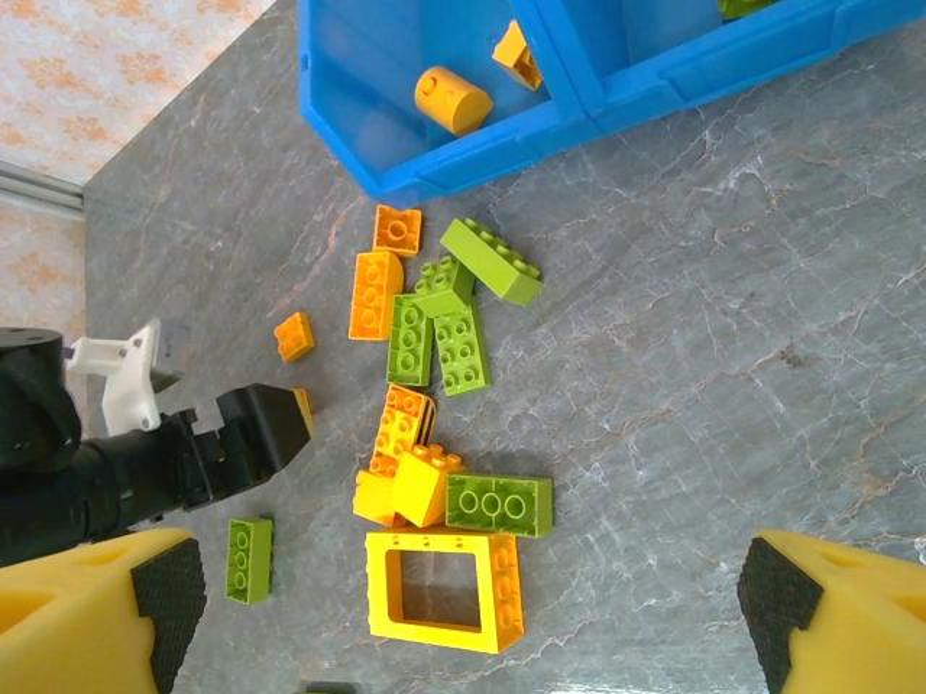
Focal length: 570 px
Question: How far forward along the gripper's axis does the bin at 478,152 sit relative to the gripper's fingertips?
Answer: roughly 27.6cm

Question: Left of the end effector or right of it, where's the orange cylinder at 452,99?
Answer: left

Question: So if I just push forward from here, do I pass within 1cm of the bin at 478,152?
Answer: nope

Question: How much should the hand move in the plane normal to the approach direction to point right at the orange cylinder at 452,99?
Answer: 1.2cm left, 5.4cm up

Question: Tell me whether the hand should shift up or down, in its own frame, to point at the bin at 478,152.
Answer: up

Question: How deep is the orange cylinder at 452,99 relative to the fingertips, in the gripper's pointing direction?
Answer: roughly 33.4cm

